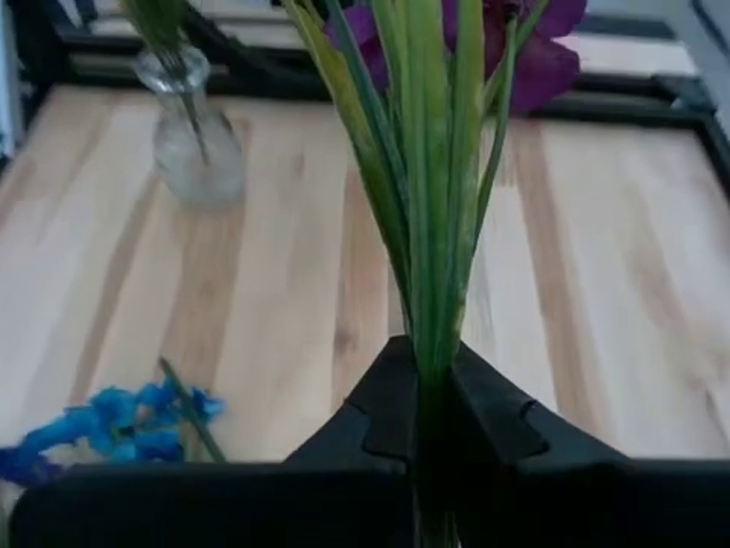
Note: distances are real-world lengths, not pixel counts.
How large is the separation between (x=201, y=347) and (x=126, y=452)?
0.342 feet

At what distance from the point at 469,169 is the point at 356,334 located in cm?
31.6

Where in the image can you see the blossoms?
(539, 61)

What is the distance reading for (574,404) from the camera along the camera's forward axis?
0.375m

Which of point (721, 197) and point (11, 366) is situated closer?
point (11, 366)

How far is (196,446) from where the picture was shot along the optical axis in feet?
1.092

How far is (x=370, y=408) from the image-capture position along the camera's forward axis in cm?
7.1

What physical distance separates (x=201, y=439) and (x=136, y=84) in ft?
1.336

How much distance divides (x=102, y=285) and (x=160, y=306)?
0.054 metres

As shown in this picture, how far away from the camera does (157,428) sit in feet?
1.062

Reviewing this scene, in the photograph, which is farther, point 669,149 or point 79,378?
point 669,149

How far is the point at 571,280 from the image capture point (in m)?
0.441

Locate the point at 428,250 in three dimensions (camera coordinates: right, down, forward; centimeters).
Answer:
(1.2, -0.4, 9.2)

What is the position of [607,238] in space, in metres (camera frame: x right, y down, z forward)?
(0.236, -0.035, 0.471)

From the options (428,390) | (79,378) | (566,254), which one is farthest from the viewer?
(566,254)

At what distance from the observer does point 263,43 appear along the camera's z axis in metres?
0.579

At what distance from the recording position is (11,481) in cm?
29.6

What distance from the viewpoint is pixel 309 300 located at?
414 mm
